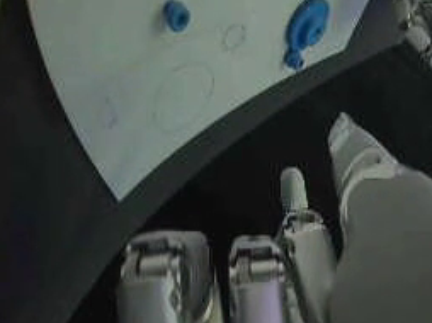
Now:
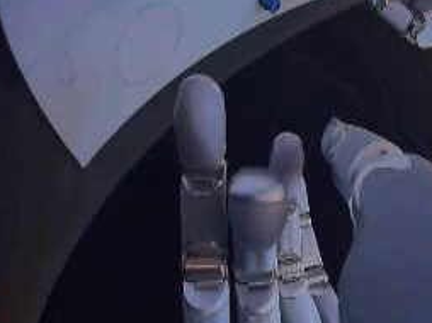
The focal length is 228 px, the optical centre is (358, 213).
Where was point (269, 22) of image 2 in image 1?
[293, 77]
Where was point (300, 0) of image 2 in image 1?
[321, 57]
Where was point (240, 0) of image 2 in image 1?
[267, 59]
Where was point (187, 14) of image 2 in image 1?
[220, 72]
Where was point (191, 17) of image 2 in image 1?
[223, 75]
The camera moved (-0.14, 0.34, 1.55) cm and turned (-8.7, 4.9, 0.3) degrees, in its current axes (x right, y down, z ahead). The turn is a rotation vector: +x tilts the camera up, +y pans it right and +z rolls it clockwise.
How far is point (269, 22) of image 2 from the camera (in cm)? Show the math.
Match in image 1: (293, 77)
Lens distortion: too large to triangulate
Estimated depth: about 29.0 cm
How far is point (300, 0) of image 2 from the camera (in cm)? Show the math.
Match in image 1: (321, 57)
Lens distortion: too large to triangulate
Estimated depth: about 27.5 cm
